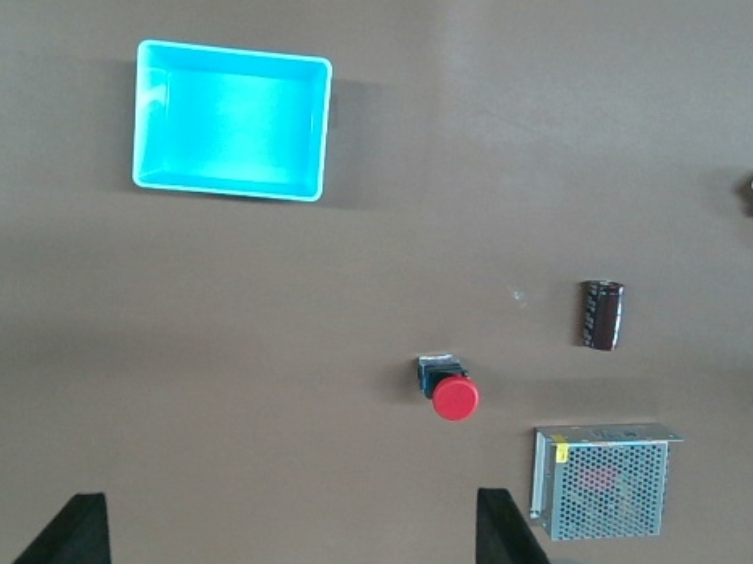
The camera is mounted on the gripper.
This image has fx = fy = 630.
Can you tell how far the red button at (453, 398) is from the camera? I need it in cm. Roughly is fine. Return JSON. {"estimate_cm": 51}
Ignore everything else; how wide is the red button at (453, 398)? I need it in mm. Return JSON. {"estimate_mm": 38}
